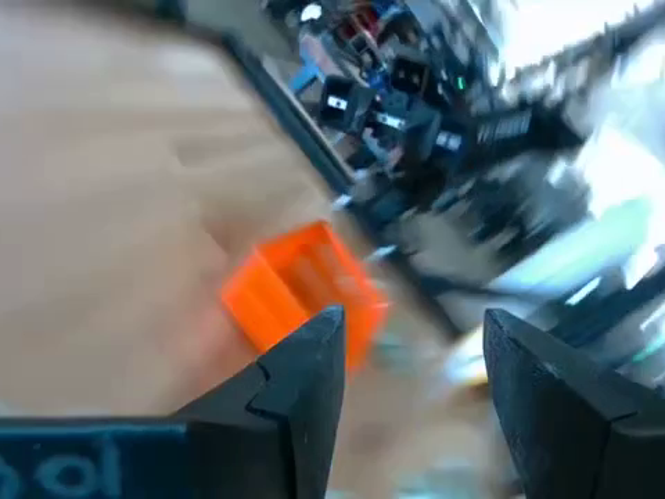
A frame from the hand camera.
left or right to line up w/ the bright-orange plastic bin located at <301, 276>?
Left.
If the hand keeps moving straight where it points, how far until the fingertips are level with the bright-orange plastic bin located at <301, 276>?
32.0 centimeters.
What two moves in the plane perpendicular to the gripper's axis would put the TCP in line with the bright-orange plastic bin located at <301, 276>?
Left 9.0 centimeters and down 11.9 centimeters.
